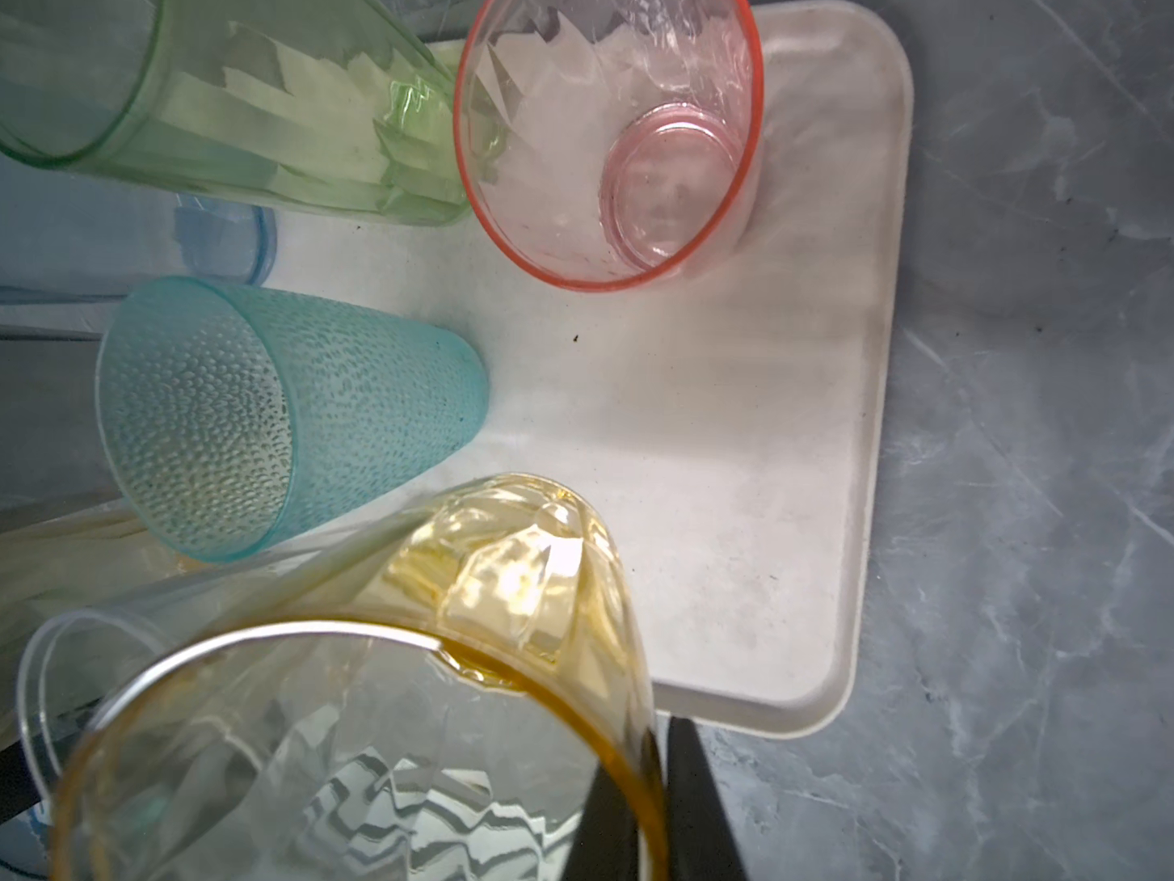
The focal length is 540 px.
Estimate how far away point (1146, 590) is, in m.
0.203
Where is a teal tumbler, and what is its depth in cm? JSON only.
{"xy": [275, 404], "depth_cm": 15.0}
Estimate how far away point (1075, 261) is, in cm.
19.4
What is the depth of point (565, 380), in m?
0.250
